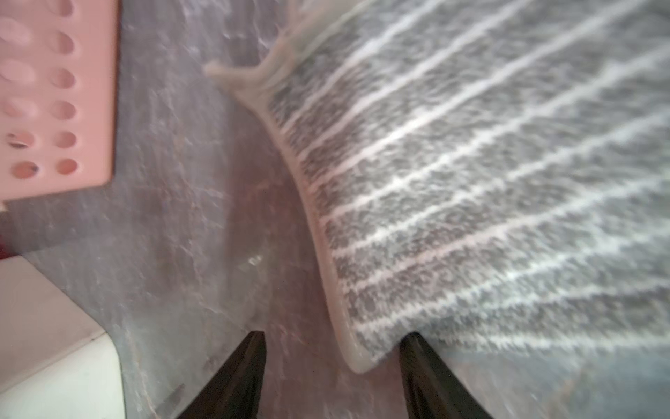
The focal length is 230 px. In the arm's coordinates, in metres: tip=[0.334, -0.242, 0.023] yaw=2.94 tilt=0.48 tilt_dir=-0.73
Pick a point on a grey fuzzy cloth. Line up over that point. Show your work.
Grey fuzzy cloth: at (468, 125)
Going straight down, the gripper lands at: (344, 320)
Error right in the image: about 0.039 m
Error up in the image: about 0.076 m
Image right, in the arm's axes = (cos(yaw), sin(yaw)) = (cos(2.94), sin(2.94)) = (-0.980, 0.200)
Image up, in the arm's axes = (-sin(yaw), cos(yaw)) = (-0.200, -0.980)
Move = error right * image right + error up * image up = 0.039 * (-0.980, 0.200) + 0.076 * (-0.200, -0.980) = (-0.053, -0.067) m
Target = tip + move = (0.334, -0.242) + (-0.053, -0.067) = (0.281, -0.309) m
Length of the move = sqrt((-0.053)^2 + (-0.067)^2) = 0.085 m
Already lined up (within 0.02 m)? 0.085 >= 0.02, so no
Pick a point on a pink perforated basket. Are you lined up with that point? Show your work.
Pink perforated basket: at (57, 35)
Going straight down, the gripper lands at: (344, 320)
Error right in the image: about -0.129 m
Error up in the image: about 0.118 m
Image right, in the arm's axes = (cos(yaw), sin(yaw)) = (cos(2.94), sin(2.94)) = (-0.980, 0.200)
Image up, in the arm's axes = (-sin(yaw), cos(yaw)) = (-0.200, -0.980)
Move = error right * image right + error up * image up = -0.129 * (-0.980, 0.200) + 0.118 * (-0.200, -0.980) = (0.103, -0.141) m
Target = tip + move = (0.334, -0.242) + (0.103, -0.141) = (0.437, -0.383) m
Length of the move = sqrt(0.103^2 + (-0.141)^2) = 0.175 m
Lined up (within 0.02 m)? 0.175 >= 0.02, so no
